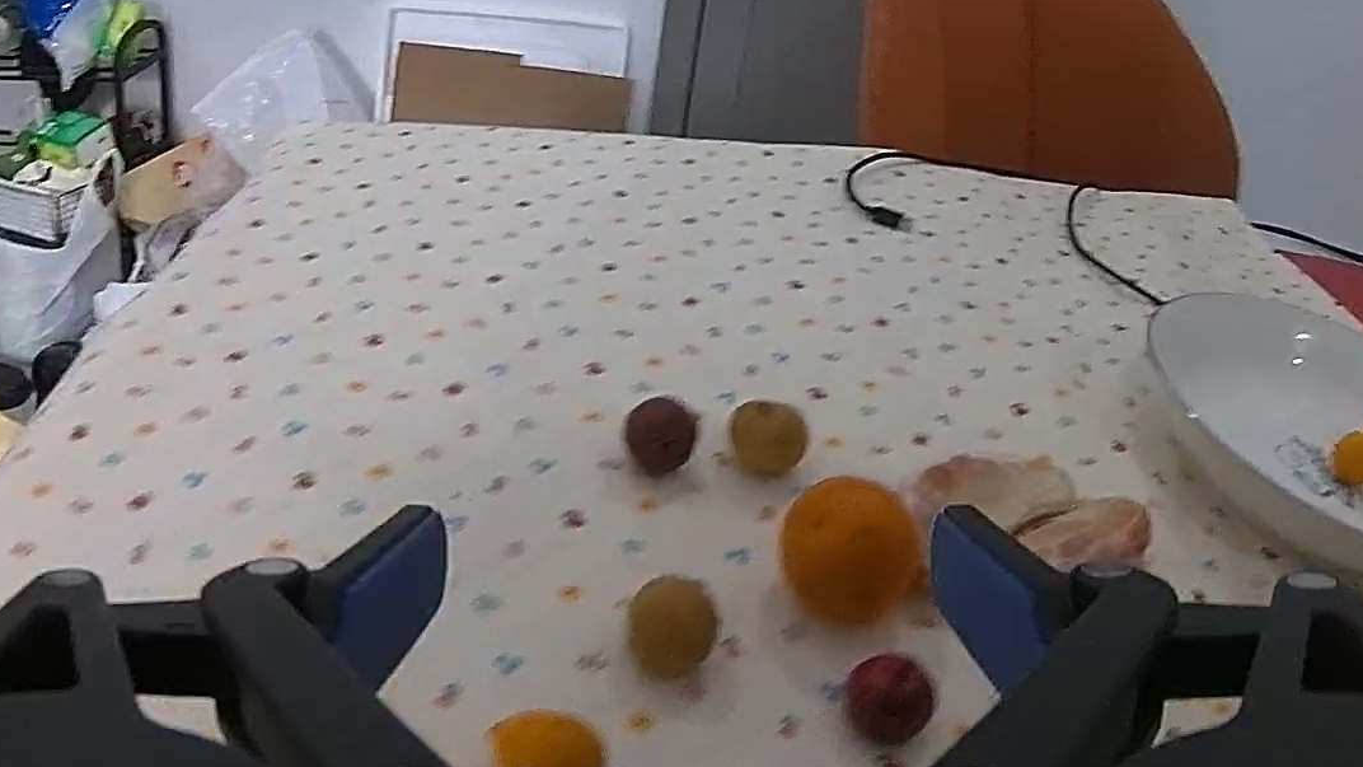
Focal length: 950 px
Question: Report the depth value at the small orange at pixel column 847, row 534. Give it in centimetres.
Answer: By my estimate, the small orange at pixel column 847, row 534 is 25.9 cm from the camera.

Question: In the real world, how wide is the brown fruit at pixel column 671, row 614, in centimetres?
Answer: In reality, the brown fruit at pixel column 671, row 614 is 2.4 cm wide.

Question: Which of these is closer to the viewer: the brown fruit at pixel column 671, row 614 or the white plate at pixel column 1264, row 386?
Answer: Looking at the brown fruit at pixel column 671, row 614 and the white plate at pixel column 1264, row 386, the camera sits closer to the brown fruit.

